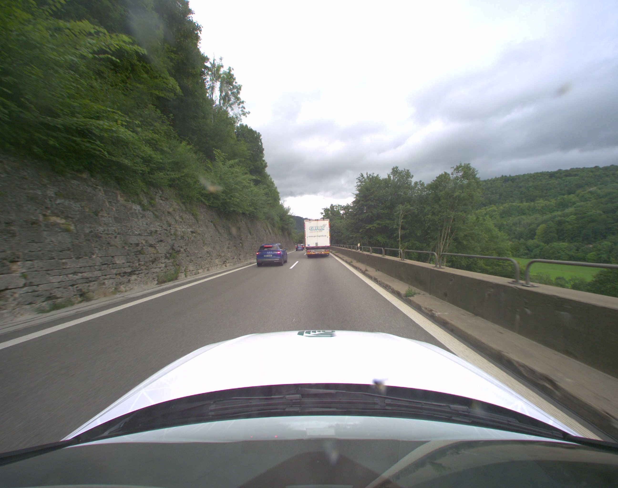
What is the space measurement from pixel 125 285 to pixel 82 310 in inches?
79.2

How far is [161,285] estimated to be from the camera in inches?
353

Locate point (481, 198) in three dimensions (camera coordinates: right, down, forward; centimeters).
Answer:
(2771, -726, 3808)

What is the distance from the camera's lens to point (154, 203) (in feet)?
34.0

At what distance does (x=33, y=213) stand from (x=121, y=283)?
2.79 m

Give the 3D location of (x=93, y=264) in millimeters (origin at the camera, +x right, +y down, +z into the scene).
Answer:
(-6515, 644, 6851)

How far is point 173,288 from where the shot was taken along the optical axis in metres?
8.32

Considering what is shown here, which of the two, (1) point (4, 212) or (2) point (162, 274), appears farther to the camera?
(2) point (162, 274)

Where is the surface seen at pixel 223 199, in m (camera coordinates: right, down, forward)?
(-6.90, -3.30, 17.82)

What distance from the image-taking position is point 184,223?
12.4m

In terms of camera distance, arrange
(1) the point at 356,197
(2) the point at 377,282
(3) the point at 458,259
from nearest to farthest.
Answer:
(2) the point at 377,282 → (3) the point at 458,259 → (1) the point at 356,197

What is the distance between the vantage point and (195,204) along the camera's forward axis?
46.5ft

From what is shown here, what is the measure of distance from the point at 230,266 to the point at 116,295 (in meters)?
9.55

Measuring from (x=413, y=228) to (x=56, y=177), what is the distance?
5413 centimetres

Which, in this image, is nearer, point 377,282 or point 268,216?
point 377,282

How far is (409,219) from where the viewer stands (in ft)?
173

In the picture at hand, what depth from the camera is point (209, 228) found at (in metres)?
15.4

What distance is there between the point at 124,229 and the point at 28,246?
2.96 meters

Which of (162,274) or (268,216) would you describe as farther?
(268,216)

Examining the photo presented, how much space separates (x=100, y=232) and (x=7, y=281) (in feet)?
9.20

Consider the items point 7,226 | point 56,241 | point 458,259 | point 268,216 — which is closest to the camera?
point 7,226

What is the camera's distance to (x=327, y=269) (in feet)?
44.0

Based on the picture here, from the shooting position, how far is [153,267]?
9217mm
